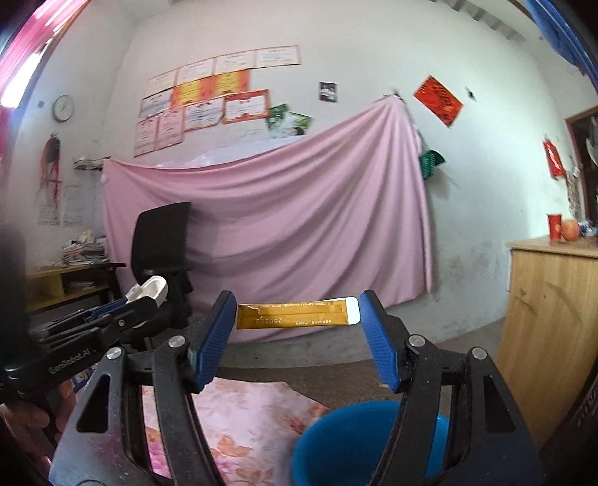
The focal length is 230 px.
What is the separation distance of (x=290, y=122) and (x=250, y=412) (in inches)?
49.73

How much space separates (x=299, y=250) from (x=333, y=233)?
187mm

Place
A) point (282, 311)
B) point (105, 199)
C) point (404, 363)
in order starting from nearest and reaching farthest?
point (404, 363), point (282, 311), point (105, 199)

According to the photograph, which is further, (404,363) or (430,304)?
(430,304)

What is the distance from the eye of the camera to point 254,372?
1156 millimetres

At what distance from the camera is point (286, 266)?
1116 mm

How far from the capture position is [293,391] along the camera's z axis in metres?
0.408

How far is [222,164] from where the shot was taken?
110.6 cm

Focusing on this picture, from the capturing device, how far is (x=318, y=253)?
3.668 ft

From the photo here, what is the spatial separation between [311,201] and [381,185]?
364mm

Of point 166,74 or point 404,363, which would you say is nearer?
point 404,363

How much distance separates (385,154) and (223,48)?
1.334 metres

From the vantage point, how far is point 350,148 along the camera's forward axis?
1.108 meters

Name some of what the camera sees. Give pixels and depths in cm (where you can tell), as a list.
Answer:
- flat gold sachet (297,316): 11.2 cm
- blue bucket (336,441)
- flowered blanket (239,408): 32.2 cm

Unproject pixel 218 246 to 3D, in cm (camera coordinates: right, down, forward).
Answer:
(-38.2, 4.5, 111.6)

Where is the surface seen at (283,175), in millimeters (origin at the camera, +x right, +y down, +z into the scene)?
(-53, -306, 1100)

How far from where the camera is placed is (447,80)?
1110 mm

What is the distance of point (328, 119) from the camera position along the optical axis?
3.759 feet
